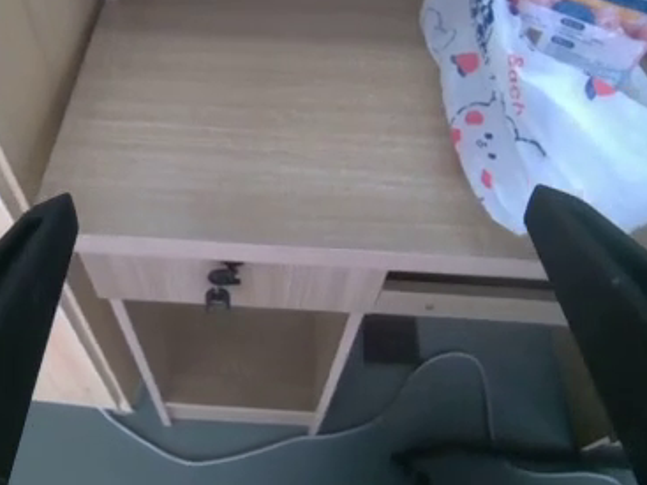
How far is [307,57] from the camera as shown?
1.957ft

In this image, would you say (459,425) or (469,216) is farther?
(459,425)

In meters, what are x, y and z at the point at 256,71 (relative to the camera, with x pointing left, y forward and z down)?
(0.069, 0.576, -0.168)

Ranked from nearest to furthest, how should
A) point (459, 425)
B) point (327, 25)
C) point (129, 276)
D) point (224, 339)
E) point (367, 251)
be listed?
point (367, 251), point (129, 276), point (327, 25), point (224, 339), point (459, 425)

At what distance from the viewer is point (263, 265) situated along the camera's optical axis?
0.50 metres

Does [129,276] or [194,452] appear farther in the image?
[194,452]

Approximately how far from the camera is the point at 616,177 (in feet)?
1.40

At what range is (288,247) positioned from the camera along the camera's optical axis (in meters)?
0.47

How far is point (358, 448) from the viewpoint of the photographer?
1062 millimetres

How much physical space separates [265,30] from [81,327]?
16.27 inches

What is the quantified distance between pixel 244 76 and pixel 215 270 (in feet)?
0.66

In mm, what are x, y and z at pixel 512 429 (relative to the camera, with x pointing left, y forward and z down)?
(-331, 1118, 337)

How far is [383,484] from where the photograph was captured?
1.04 m

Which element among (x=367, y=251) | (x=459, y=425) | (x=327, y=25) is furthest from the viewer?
(x=459, y=425)

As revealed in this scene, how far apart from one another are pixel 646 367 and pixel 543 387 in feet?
3.80

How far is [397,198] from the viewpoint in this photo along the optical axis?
507 mm

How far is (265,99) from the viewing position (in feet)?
1.82

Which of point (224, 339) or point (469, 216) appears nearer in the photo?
point (469, 216)

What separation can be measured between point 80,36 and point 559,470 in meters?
1.03

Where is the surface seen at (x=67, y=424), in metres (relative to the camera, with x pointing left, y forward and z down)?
(0.463, 1.008, 0.329)

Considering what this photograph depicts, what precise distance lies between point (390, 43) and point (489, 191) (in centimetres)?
23.1

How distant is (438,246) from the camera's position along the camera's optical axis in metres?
0.49

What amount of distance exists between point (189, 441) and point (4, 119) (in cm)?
74.0
